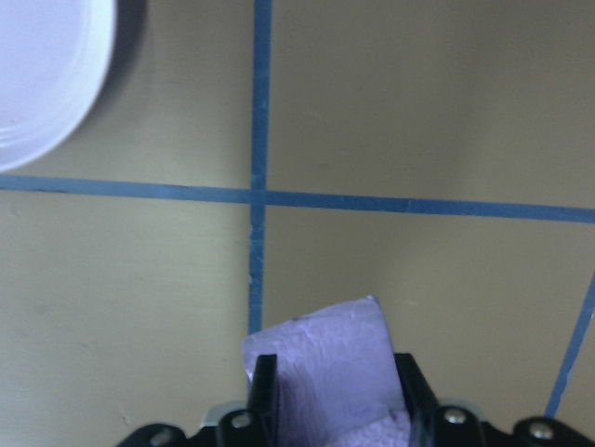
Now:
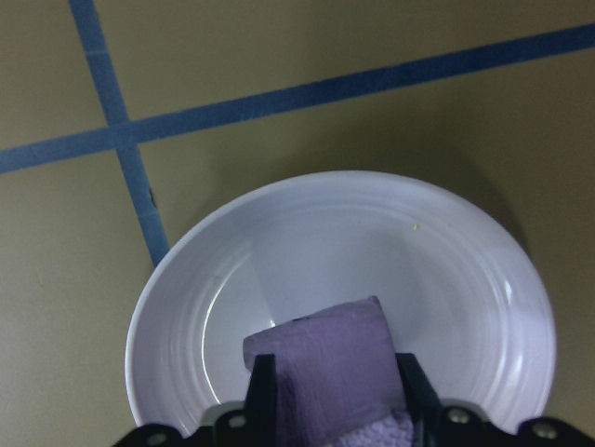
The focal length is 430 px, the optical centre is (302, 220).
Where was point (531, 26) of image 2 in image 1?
out of view
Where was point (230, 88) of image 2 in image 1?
out of view
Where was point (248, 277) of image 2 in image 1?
out of view
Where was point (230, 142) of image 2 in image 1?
out of view
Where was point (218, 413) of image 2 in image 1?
on the gripper
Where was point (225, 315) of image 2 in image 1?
out of view
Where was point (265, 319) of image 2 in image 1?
out of view
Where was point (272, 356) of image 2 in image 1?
moved
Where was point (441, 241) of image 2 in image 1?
out of view
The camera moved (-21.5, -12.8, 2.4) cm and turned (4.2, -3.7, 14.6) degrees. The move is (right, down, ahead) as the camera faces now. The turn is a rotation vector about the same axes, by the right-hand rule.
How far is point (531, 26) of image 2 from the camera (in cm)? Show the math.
Same point in image 1: out of view, so can't triangulate
Estimated depth: about 18.4 cm
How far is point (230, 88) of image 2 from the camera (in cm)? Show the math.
Same point in image 1: out of view, so can't triangulate
Estimated depth: about 18.7 cm
